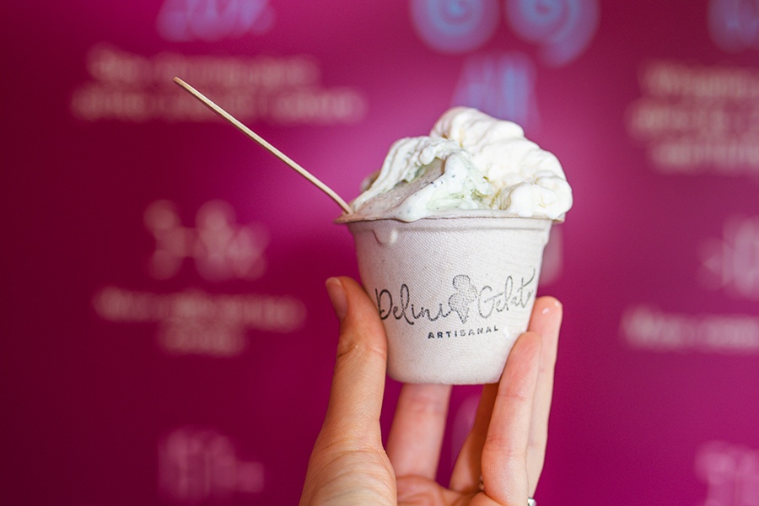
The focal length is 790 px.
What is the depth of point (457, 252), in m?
0.265
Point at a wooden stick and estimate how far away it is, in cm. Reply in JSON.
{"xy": [265, 143], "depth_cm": 27.1}
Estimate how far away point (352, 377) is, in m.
0.265
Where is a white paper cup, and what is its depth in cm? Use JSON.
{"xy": [450, 292], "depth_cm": 27.1}
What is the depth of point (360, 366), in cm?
26.8
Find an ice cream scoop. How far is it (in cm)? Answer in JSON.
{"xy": [466, 174], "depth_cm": 26.8}
